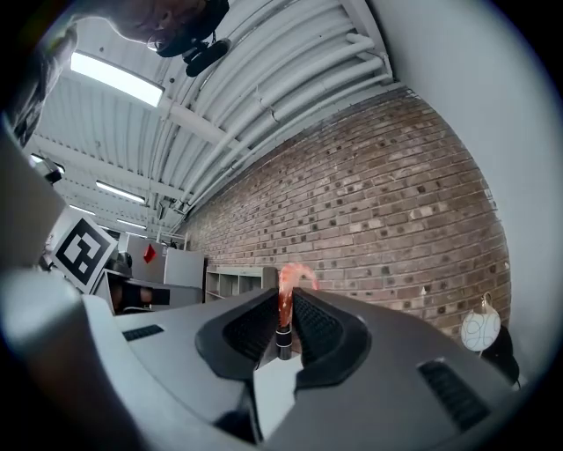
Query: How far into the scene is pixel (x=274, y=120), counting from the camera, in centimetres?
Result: 97.7 centimetres
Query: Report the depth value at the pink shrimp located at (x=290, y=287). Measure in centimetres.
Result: 11.4 centimetres
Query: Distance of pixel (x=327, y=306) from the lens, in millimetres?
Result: 74 millimetres
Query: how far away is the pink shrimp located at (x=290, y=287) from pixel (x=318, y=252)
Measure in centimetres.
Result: 67.7 centimetres
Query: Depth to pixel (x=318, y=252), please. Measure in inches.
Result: 29.8 inches
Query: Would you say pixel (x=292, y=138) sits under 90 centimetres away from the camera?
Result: No
